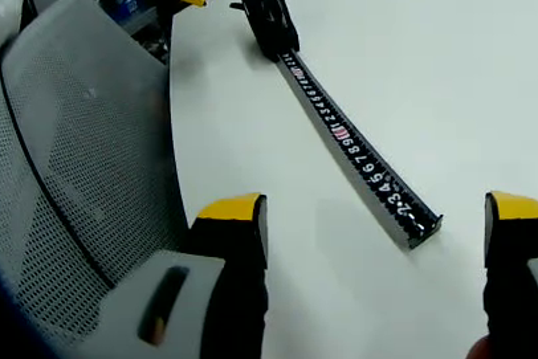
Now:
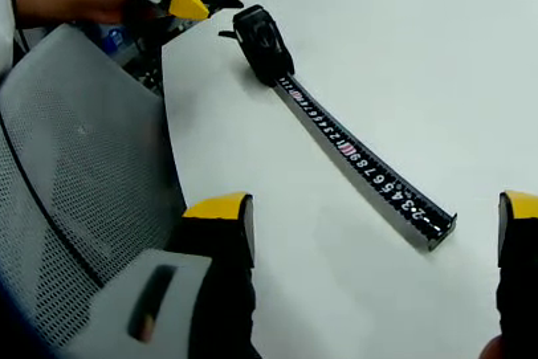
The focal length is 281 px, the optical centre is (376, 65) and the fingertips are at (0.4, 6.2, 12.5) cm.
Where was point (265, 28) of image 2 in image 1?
[272, 3]
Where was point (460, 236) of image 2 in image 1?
[445, 236]
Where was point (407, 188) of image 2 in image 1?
[396, 181]
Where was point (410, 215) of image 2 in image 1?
[395, 209]
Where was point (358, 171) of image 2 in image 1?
[348, 157]
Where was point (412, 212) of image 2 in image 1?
[398, 207]
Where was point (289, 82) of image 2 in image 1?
[292, 59]
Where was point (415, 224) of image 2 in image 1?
[399, 220]
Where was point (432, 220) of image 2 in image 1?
[417, 217]
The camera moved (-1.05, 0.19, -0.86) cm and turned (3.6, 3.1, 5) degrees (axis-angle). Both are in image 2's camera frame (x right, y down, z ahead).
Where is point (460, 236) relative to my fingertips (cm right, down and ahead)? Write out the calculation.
Match in image 1: (445, 236)
Lens distortion: too large to triangulate
Estimated depth ≈ 15.3 cm
Right of the camera ≈ 5.5 cm
Down from the camera ≈ 11.2 cm
From the fingertips = (right, down, depth) − fingertips = (5.5, 11.2, 15.3) − (0.4, 6.2, 12.5) = (5.1, 5.0, 2.8) cm
Between the fingers? no
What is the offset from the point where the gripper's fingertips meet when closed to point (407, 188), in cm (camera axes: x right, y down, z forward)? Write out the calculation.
Match in image 1: (396, 181)
Lens distortion: small
Corrected for the turn = (396, 181) rotated by (-3.6, -3.1, -5) degrees = (392, 200)
Shift in x = 392 − 407 = -15 px
Pixels from centre = 392 − 376 = 16 px
Depth = (focal length × move right − pixels from centre × move ahead) ÷ shift = (281 × (-1.05) − 16 × (-0.86)) ÷ (-15) = (-295.05 − (-13.76)) ÷ (-15) = -281.29 ÷ (-15) = 18.8 cm
Right of the camera ≈ 2.2 cm
Down from the camera ≈ 8.9 cm
From the fingertips = (right, down, depth) − fingertips = (2.2, 8.9, 18.8) − (0.4, 6.2, 12.5) = (1.8, 2.7, 6.3) cm
Between the fingers? no
